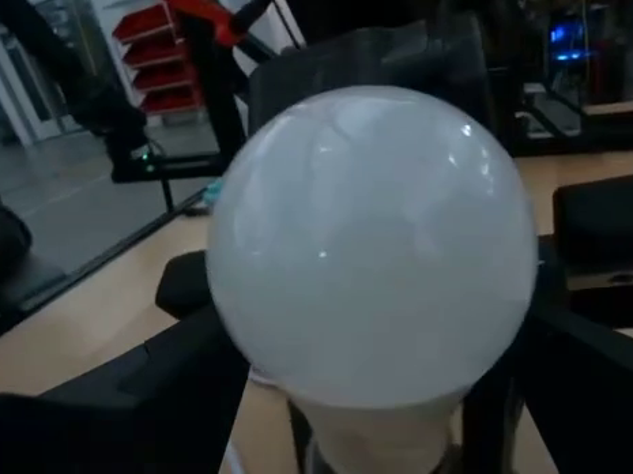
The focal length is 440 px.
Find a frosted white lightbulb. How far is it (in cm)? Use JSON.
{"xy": [373, 254], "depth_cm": 6.4}
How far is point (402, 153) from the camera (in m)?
0.07
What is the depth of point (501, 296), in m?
0.07
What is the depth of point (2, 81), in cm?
412.2
